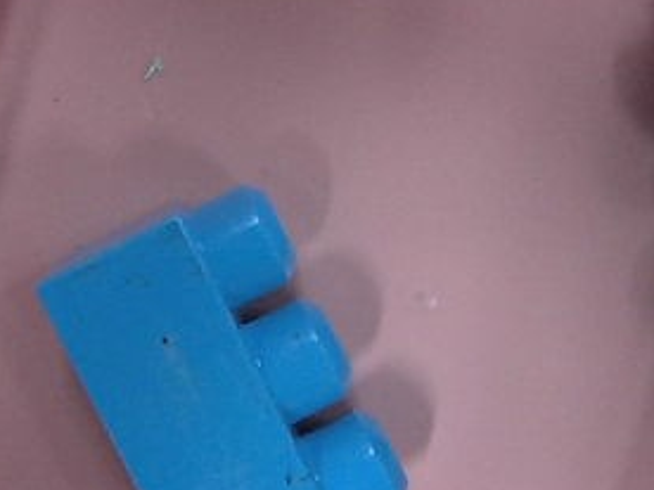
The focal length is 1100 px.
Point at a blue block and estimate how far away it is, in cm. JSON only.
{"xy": [200, 391], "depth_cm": 26.0}
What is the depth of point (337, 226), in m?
0.29
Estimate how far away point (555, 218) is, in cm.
29.9
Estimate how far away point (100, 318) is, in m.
0.26
